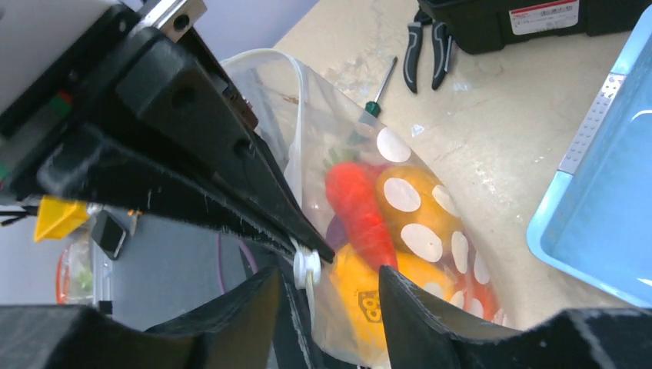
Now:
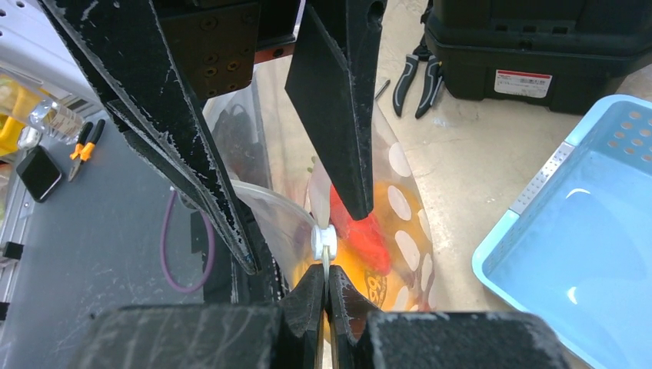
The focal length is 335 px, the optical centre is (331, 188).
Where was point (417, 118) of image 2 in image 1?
[435, 89]
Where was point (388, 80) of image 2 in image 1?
[395, 57]
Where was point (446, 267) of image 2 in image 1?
[503, 245]
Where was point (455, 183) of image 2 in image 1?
[493, 149]
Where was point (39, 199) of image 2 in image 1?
[114, 257]
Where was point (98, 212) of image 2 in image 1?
[161, 259]
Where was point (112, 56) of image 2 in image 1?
moved
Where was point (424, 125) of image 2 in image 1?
[444, 95]
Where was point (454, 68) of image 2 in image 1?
[459, 25]
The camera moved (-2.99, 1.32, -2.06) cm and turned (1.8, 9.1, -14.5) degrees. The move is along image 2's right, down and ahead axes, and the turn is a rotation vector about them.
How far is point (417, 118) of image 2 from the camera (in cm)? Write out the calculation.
In image 1: (435, 89)
Lens distortion: small
With the camera's turn undone = (435, 89) rotated by (-1.8, -9.1, 14.5) degrees = (398, 125)
Parallax in x = 398 - 417 = -19 px
Pixels from centre = 398 - 331 = 67 px
Depth = (focal length * move right - pixels from centre * move ahead) / parallax = (335 * (-2.99) - 67 * (-2.06)) / (-19) = (-1001.65 - (-138.02)) / (-19) = -863.63 / (-19) = 45.5 cm
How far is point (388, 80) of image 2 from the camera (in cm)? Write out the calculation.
In image 1: (395, 57)
Lens distortion: small
With the camera's turn undone = (395, 57) rotated by (-1.8, -9.1, 14.5) degrees = (369, 85)
Parallax in x = 369 - 388 = -19 px
Pixels from centre = 369 - 331 = 38 px
Depth = (focal length * move right - pixels from centre * move ahead) / parallax = (335 * (-2.99) - 38 * (-2.06)) / (-19) = (-1001.65 - (-78.28)) / (-19) = -923.37 / (-19) = 48.6 cm
